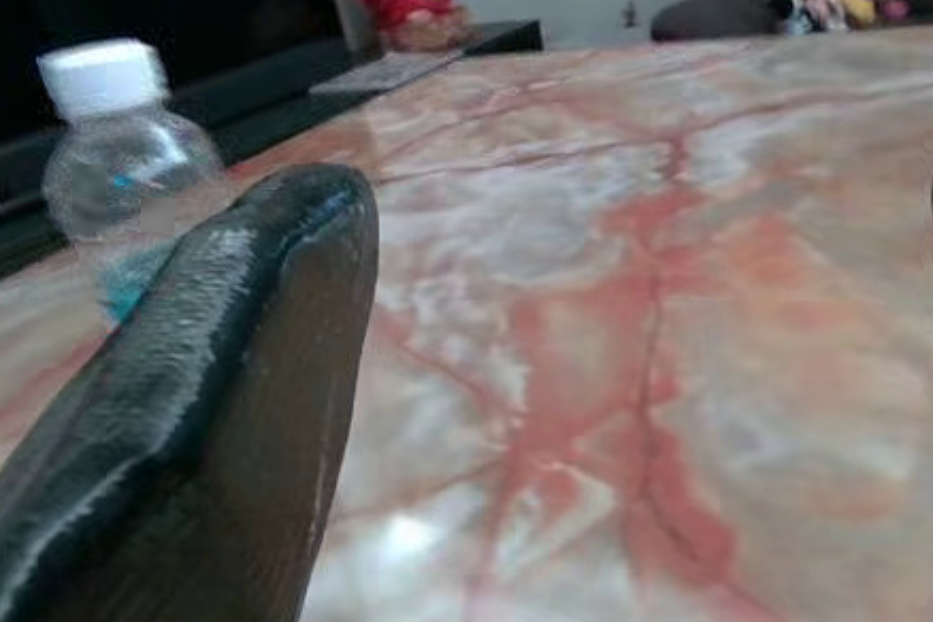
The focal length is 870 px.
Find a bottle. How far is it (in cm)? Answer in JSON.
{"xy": [131, 175], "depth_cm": 26.3}
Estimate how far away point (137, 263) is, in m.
0.260
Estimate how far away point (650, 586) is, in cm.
20.6
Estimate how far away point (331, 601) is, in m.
0.217
